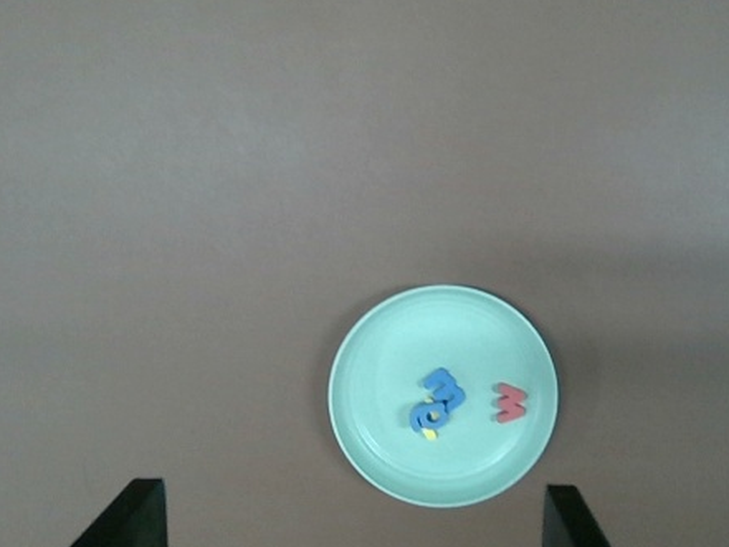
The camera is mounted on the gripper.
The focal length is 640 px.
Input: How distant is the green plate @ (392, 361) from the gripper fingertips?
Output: Around 414 millimetres to the green plate @ (392, 361).
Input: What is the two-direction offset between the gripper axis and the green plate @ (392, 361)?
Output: It's 6 millimetres to the right and 51 millimetres down in the gripper's frame.
